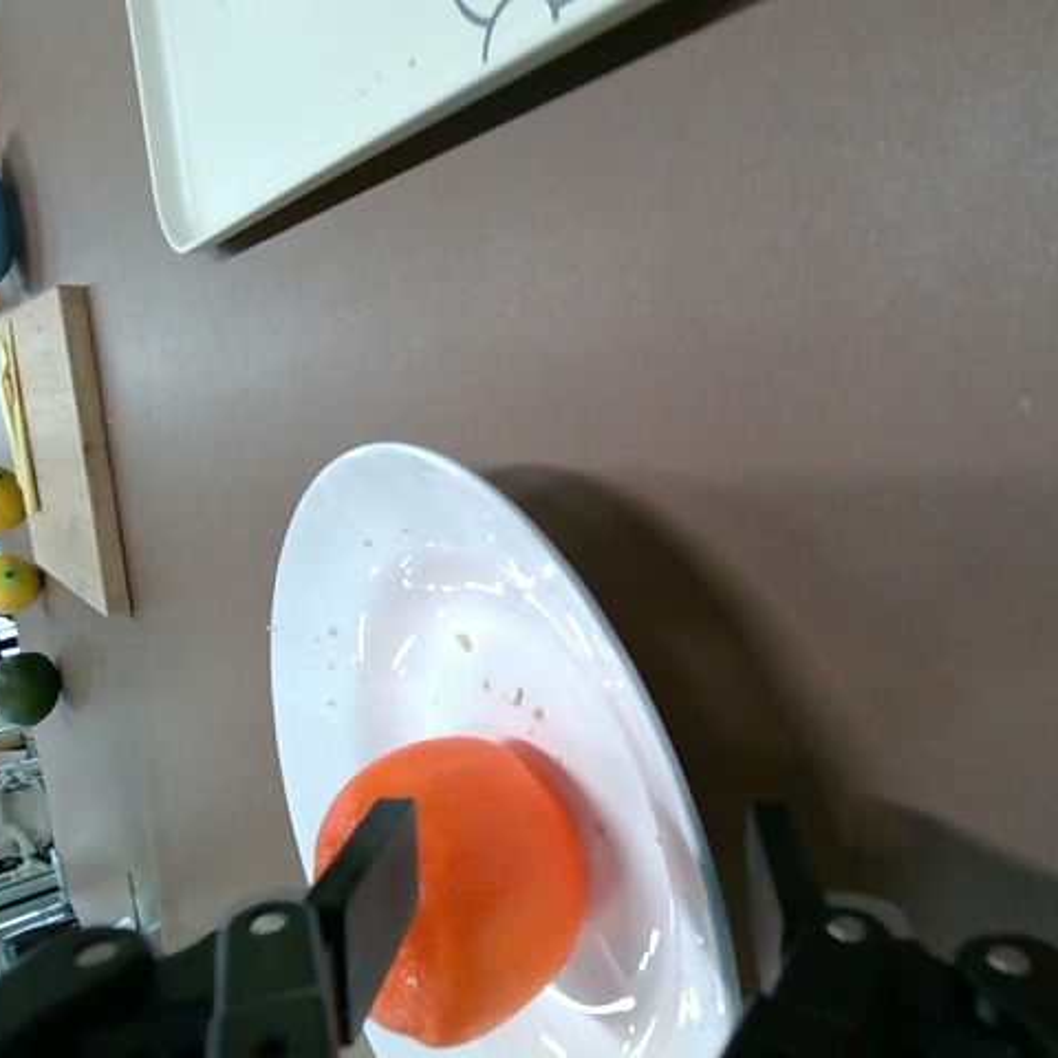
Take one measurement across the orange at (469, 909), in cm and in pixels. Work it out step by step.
True span ≈ 6.9 cm
Endpoints: (409, 745), (509, 1016)
Apparent span = sqrt((509 - 409)^2 + (1016 - 745)^2) = 289 px
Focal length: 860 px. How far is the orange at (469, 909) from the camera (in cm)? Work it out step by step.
Depth = focal length * true span / apparent span = 860 * 6.9 / 289 = 20.5 cm
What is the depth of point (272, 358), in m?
0.36
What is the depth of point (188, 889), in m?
0.64
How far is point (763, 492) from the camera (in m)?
0.18
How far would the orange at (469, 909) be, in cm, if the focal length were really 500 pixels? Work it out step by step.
Depth = focal length * true span / apparent span = 500 * 6.9 / 289 = 11.9 cm
